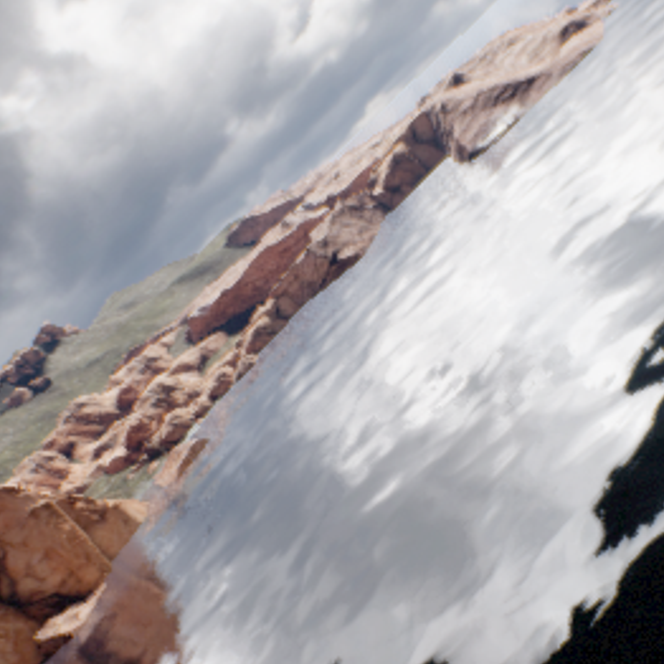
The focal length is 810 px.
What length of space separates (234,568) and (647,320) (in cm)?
4255

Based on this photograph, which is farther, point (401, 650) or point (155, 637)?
point (155, 637)

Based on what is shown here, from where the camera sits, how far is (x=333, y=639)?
48757 millimetres

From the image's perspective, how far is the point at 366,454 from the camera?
7007 centimetres

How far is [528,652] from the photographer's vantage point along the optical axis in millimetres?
34550

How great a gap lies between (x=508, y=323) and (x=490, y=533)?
28.0 meters

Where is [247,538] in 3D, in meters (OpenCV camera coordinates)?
(-7.99, 20.16, 76.45)

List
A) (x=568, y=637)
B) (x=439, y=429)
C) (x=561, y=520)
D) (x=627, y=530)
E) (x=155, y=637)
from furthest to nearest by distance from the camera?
(x=155, y=637) → (x=439, y=429) → (x=561, y=520) → (x=627, y=530) → (x=568, y=637)

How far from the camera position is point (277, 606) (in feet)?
193

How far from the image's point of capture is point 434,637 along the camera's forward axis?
4094 cm

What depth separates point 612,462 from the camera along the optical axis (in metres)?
41.5

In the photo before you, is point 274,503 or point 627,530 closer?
point 627,530

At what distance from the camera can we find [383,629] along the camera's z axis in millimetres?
45315

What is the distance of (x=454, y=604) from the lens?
4194 centimetres

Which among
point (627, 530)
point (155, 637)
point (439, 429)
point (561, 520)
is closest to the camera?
point (627, 530)

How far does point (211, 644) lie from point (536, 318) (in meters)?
36.9

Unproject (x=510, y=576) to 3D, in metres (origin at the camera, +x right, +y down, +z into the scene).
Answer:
(9.29, 12.84, 40.16)

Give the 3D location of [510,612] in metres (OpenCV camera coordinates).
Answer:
(8.79, 13.90, 37.82)

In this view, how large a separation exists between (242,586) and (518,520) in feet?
105

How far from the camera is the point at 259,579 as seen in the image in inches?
2596

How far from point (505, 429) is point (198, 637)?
105ft

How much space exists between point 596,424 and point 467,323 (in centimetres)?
3248
